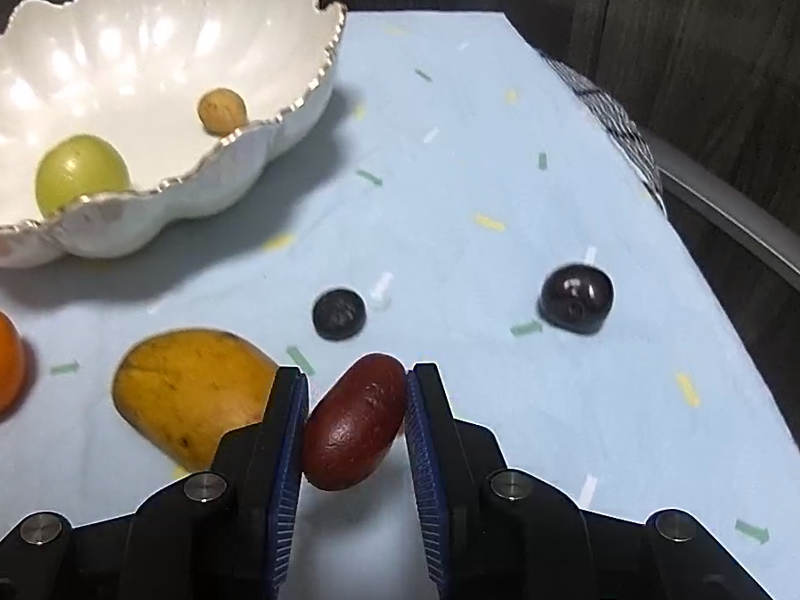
**Toward the dark red oblong fruit at (353,426) in the image: is the light blue patterned cloth at (452,172) moved up or down?**
down

**What is the depth of the light blue patterned cloth at (452,172) relative to the dark red oblong fruit at (353,426), as seen from the camera: farther or closer?**
farther

**Suppose the fingers open to 4 centimeters. Is the dark red oblong fruit at (353,426) narrow enough to slip between them?**
yes

